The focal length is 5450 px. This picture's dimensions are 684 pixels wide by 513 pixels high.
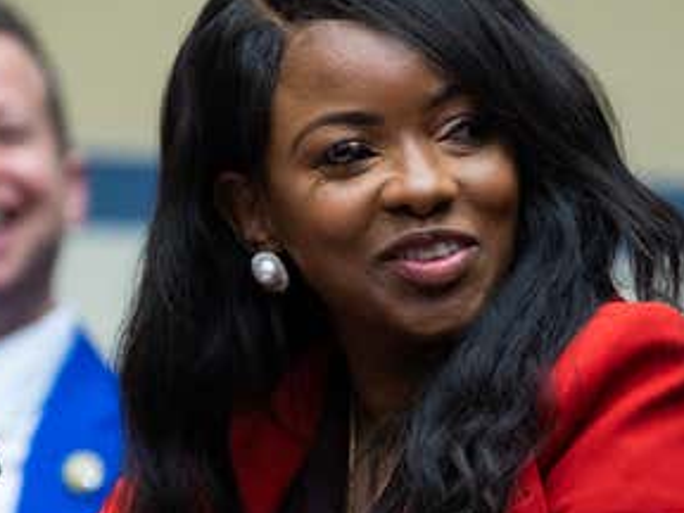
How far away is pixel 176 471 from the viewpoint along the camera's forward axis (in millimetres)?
4831

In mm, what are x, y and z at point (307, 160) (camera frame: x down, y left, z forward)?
(-82, 29, 4640)

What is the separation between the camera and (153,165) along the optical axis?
8405 millimetres

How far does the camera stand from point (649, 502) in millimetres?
4188

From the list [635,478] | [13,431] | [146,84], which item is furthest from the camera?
[146,84]

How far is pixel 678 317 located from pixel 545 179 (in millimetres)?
234

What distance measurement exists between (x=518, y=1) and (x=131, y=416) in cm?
60

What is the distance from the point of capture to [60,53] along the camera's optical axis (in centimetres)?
855

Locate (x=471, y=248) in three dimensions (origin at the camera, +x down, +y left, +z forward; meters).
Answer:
(-0.01, -0.11, 4.53)

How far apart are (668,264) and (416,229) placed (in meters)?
0.25

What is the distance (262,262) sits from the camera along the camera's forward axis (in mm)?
4860

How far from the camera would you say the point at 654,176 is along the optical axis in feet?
27.2

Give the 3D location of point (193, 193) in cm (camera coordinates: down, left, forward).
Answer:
(-6, 14, 496)

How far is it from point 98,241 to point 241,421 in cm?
349

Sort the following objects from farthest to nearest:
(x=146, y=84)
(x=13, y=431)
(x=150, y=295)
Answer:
(x=146, y=84) > (x=13, y=431) > (x=150, y=295)

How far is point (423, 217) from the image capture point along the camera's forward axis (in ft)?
14.8

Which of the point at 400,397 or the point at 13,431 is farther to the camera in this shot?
the point at 13,431

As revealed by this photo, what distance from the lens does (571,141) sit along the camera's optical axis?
4.57m

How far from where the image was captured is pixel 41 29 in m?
8.58

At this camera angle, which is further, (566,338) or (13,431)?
(13,431)

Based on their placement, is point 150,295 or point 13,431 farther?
point 13,431

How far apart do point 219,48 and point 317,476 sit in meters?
0.39

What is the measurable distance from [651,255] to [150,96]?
4011 millimetres
